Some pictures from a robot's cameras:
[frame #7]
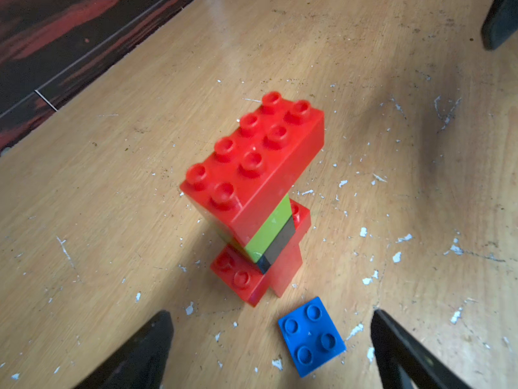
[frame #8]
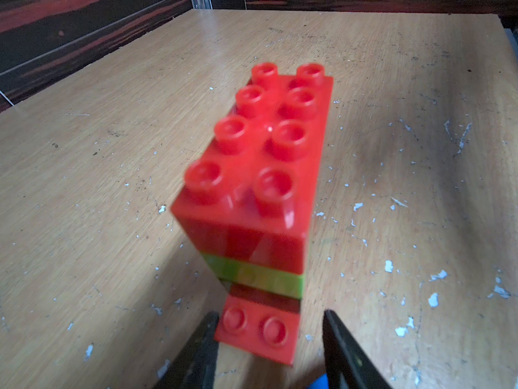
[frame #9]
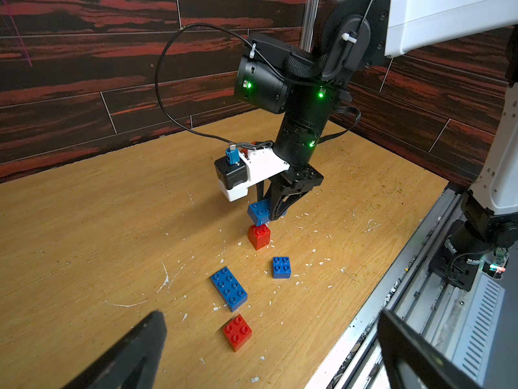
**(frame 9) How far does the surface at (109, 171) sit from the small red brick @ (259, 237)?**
Around 0.431 metres, point to point.

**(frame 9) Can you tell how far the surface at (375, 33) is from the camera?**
It's roughly 0.210 metres from the lens.

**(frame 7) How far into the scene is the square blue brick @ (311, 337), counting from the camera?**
Around 0.133 metres.

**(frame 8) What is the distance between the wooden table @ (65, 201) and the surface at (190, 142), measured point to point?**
Roughly 0.129 metres.

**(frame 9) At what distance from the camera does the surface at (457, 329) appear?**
Roughly 0.349 metres.

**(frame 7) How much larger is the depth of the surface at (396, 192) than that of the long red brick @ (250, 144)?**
Something like 0.102 metres.

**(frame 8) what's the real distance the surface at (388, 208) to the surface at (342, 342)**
About 0.132 metres apart.

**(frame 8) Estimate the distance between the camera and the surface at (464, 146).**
I'd say 0.208 metres.

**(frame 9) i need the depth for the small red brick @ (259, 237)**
Its depth is about 0.417 metres.

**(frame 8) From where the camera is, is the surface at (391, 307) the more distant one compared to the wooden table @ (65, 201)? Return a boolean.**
false

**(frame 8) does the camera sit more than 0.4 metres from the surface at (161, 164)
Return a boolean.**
false

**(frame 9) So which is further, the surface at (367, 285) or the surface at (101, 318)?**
That would be the surface at (367, 285).

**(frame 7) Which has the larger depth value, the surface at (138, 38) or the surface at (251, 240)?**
Looks like the surface at (138, 38).

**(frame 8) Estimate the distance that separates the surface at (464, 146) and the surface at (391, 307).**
Roughly 0.180 metres in a straight line.

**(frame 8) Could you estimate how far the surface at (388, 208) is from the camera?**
Its depth is about 0.173 metres.

